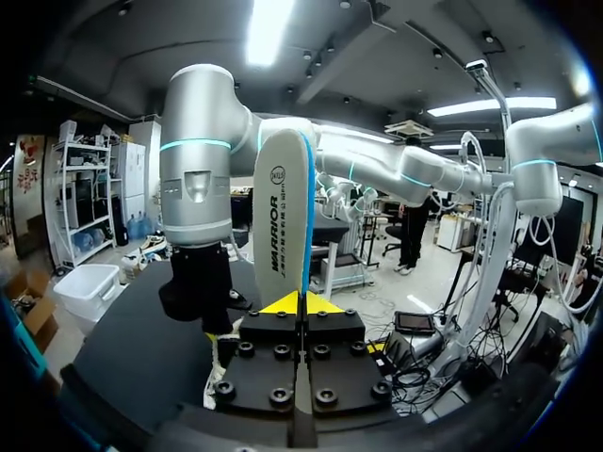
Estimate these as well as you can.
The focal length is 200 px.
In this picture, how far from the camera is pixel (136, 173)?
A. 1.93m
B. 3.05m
B. 3.05m
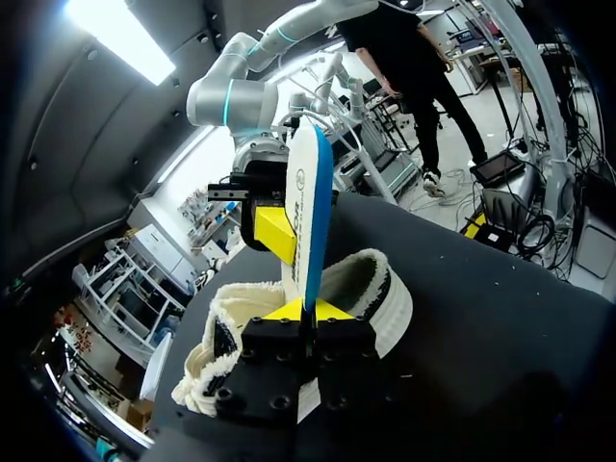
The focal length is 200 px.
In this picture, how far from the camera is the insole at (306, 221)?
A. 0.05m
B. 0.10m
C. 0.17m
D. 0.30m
B. 0.10m
